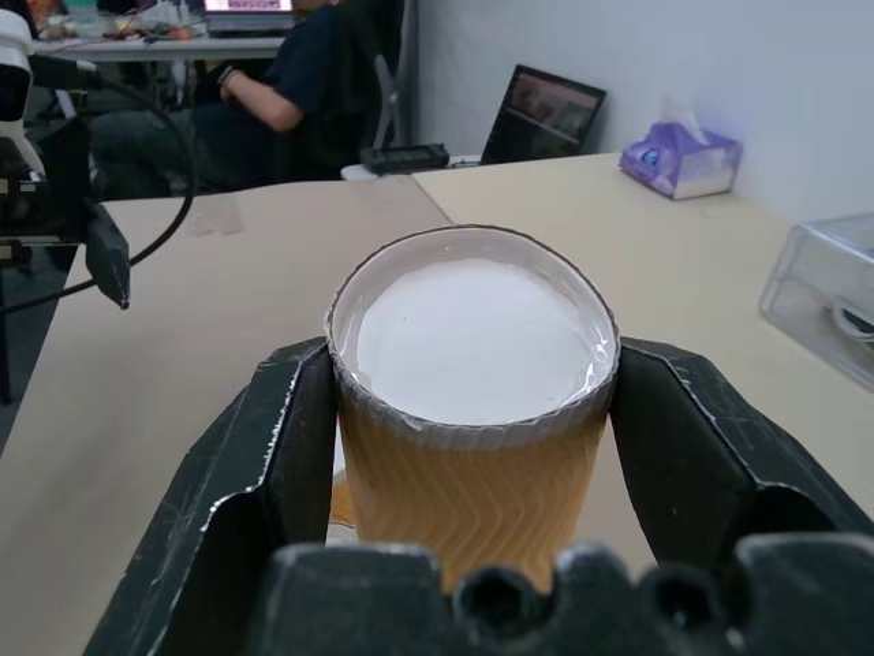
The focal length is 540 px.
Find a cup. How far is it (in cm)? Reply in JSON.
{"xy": [474, 345], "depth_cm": 10.1}
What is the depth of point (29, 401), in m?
0.38
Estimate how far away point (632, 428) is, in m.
0.09
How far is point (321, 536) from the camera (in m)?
0.08
